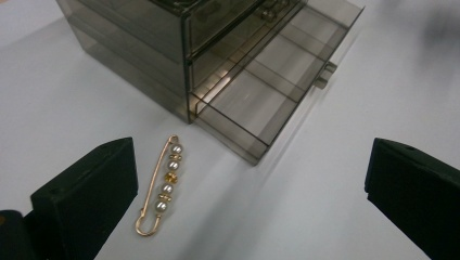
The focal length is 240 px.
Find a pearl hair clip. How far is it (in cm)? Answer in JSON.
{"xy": [176, 148], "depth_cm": 18.2}
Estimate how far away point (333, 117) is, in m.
0.224
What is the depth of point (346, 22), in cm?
28.4
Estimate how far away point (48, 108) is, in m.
0.194
